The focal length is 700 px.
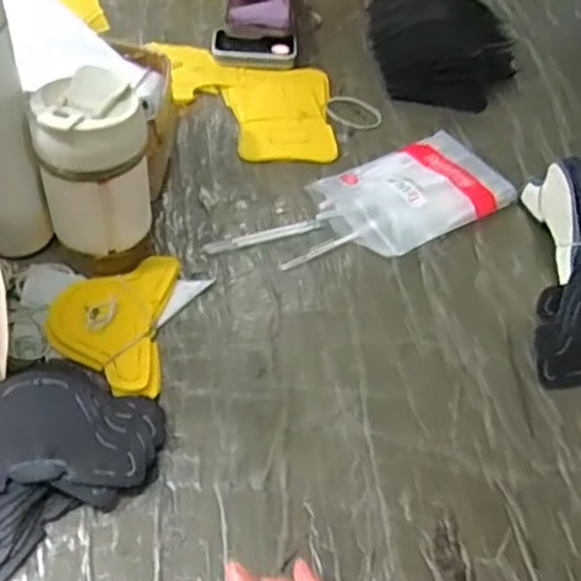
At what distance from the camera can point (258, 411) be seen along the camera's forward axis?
0.514 m

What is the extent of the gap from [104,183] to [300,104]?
306mm

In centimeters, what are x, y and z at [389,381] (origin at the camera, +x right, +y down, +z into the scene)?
(7.5, 7.0, 53.8)

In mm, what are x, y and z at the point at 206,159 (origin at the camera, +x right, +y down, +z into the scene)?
(-83, -129, 694)

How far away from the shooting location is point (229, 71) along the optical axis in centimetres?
78.2

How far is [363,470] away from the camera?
0.488 meters

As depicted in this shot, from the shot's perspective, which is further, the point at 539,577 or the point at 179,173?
the point at 179,173

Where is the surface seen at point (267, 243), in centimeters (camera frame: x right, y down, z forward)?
(-2.0, -4.2, 62.1)

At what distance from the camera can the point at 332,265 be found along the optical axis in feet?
2.010

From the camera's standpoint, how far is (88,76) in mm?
506

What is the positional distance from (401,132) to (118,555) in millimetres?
508

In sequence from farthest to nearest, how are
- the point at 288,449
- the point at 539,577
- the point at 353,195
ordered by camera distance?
the point at 353,195 > the point at 288,449 > the point at 539,577

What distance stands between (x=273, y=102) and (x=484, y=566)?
49.6 centimetres

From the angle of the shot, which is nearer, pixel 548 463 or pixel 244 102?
pixel 548 463

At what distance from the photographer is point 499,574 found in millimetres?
450

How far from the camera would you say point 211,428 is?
50.0cm

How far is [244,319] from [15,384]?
0.185 m

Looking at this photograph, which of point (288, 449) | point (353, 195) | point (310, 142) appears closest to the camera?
point (288, 449)

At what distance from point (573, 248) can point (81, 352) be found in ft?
1.335

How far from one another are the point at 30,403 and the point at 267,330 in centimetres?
19.3

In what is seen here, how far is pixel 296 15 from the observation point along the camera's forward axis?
0.866m

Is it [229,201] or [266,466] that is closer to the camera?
[266,466]

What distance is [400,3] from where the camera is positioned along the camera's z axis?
30.30 inches
